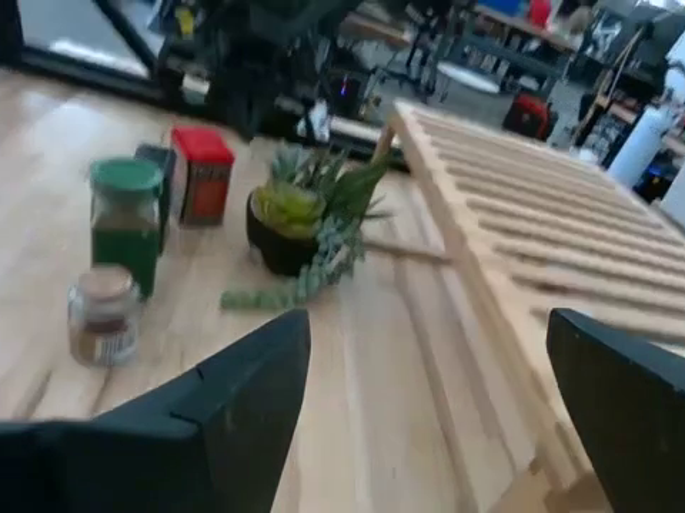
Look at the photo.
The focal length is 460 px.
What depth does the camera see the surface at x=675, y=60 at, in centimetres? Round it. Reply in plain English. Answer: From the lens, the surface at x=675, y=60 is about 334 centimetres away.
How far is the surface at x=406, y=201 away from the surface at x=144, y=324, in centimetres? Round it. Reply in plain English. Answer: The real-world distance between the surface at x=406, y=201 and the surface at x=144, y=324 is approximately 41 centimetres.
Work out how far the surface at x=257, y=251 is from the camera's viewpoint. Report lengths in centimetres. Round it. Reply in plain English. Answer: The surface at x=257, y=251 lies at roughly 44 centimetres from the camera.
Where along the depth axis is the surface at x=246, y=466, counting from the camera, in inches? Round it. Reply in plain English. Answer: The distance from the camera to the surface at x=246, y=466 is 3 inches.
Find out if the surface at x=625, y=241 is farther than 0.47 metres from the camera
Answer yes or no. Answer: no
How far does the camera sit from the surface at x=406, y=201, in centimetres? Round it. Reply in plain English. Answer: In camera coordinates, the surface at x=406, y=201 has a depth of 67 centimetres.
